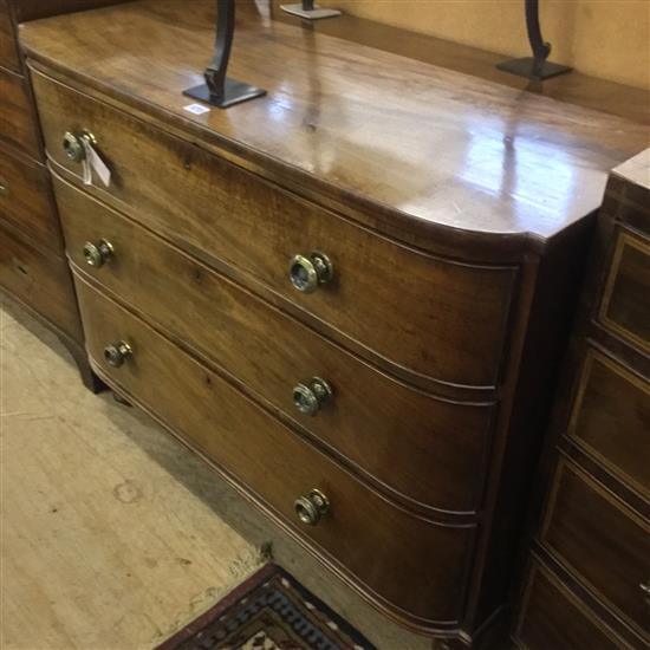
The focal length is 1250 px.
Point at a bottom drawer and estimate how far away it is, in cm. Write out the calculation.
Position in the image: (285, 469)
Endpoints: (76, 281), (459, 604)
Apparent size = sqrt((459 - 76)^2 + (604 - 281)^2) = 501 px
True size: about 82.5 cm
Depth = focal length * true size / apparent size = 1250 * 82.5 / 501 = 205.8 cm
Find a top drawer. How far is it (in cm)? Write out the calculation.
Position in the image: (288, 226)
Endpoints: (40, 112), (501, 353)
Apparent size = sqrt((501 - 40)^2 + (353 - 112)^2) = 520 px
True size: about 74.2 cm
Depth = focal length * true size / apparent size = 1250 * 74.2 / 520 = 178.4 cm
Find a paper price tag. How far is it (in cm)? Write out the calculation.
Position in the image: (95, 166)
Endpoints: (83, 138), (106, 186)
Apparent size = sqrt((106 - 83)^2 + (186 - 138)^2) = 53 px
True size: about 8.8 cm
Depth = focal length * true size / apparent size = 1250 * 8.8 / 53 = 207.5 cm
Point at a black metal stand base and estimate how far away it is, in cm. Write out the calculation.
Position in the image: (228, 93)
Endpoints: (183, 93), (265, 92)
Apparent size = sqrt((265 - 183)^2 + (93 - 92)^2) = 82 px
True size: about 12.5 cm
Depth = focal length * true size / apparent size = 1250 * 12.5 / 82 = 190.5 cm
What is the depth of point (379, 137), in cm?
180.0
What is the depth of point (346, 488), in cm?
195.4
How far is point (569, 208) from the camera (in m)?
1.63
